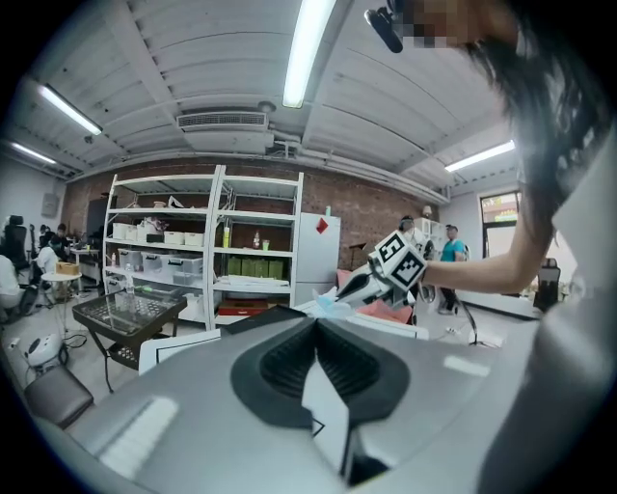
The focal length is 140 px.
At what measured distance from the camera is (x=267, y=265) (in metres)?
1.862

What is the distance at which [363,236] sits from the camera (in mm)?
2729

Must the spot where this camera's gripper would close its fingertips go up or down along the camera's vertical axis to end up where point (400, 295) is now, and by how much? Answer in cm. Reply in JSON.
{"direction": "down", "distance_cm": 4.8}

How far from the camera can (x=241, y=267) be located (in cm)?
180.6

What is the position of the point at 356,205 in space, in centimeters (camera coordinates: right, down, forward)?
(85.4, -79.3, 267.2)

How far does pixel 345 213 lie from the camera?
2626 mm

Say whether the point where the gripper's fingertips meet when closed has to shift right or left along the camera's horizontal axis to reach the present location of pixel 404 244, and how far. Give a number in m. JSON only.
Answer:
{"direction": "right", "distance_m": 0.151}

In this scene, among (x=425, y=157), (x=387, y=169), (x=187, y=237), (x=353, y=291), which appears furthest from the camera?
(x=387, y=169)

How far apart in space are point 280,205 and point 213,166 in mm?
1390

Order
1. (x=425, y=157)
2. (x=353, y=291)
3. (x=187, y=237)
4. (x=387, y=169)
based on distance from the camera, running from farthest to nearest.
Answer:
(x=387, y=169)
(x=425, y=157)
(x=187, y=237)
(x=353, y=291)

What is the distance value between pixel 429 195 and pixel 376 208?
1.499 m

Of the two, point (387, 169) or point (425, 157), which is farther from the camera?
point (387, 169)

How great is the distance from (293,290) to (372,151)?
2681mm

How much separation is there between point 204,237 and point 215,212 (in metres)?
0.313

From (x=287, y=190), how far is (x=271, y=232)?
705 mm

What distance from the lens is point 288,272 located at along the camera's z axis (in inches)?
75.36

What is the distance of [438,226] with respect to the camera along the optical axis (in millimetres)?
2891

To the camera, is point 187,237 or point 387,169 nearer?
point 187,237

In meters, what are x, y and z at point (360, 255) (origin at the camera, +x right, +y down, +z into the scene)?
(0.930, 0.172, 2.718)

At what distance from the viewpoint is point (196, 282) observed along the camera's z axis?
1391mm

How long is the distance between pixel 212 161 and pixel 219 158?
13.0 centimetres

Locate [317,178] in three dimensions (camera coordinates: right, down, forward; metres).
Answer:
(0.107, -1.212, 2.478)

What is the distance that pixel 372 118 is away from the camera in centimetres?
155.5

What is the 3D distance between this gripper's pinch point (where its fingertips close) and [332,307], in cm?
19.4

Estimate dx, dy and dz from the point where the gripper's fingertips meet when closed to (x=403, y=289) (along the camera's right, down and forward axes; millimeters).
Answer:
(162, 28, 128)

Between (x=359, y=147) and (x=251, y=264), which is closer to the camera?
(x=251, y=264)

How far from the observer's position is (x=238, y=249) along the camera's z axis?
5.115ft
